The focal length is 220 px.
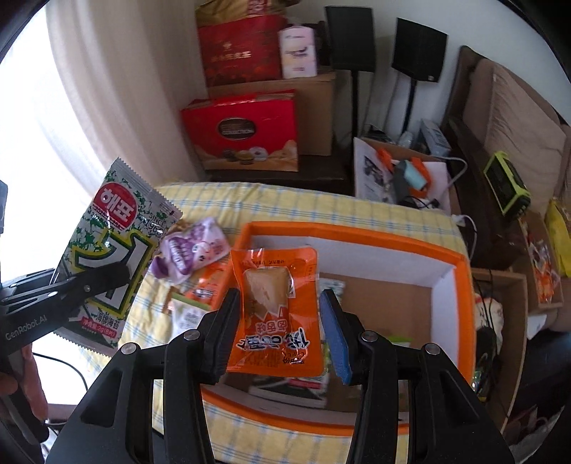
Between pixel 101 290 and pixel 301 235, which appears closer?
pixel 101 290

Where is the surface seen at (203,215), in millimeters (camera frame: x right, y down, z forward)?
(-124, -35, 344)

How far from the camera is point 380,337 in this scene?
7.5cm

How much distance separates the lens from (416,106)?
0.710 metres

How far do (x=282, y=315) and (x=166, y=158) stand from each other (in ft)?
1.647

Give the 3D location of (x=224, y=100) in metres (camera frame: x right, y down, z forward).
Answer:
(-0.151, -0.373, 0.502)

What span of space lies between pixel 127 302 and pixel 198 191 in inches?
10.93

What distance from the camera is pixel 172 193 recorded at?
0.390 m

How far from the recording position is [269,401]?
0.582 feet

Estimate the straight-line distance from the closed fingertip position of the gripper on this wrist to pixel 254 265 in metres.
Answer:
0.026

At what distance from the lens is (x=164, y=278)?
0.286 m

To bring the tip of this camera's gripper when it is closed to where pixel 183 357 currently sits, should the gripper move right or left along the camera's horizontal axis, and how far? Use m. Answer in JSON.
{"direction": "left", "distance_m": 0.035}

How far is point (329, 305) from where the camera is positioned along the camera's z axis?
0.102m

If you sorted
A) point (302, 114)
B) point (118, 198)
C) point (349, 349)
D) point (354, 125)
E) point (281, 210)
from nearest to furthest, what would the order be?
1. point (349, 349)
2. point (118, 198)
3. point (281, 210)
4. point (302, 114)
5. point (354, 125)

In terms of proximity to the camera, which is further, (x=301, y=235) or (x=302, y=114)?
(x=302, y=114)

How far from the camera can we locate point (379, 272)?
242 millimetres

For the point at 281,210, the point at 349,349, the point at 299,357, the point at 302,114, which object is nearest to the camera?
the point at 349,349

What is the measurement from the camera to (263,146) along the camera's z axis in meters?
0.589

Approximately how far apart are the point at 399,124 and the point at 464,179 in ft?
1.473

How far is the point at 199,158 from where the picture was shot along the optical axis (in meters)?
0.667

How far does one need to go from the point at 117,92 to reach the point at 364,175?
0.622m

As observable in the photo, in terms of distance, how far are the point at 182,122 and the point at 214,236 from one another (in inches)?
18.46

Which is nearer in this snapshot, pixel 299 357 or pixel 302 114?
pixel 299 357

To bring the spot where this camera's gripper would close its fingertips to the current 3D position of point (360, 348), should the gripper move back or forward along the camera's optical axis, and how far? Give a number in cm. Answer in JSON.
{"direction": "back", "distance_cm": 5.6}

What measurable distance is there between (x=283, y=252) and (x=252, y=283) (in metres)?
0.026

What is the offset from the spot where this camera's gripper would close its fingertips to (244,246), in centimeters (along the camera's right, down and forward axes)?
(-3.6, -2.8, 8.8)

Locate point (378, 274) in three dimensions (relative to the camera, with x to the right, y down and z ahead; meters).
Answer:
(0.120, 0.045, 0.245)
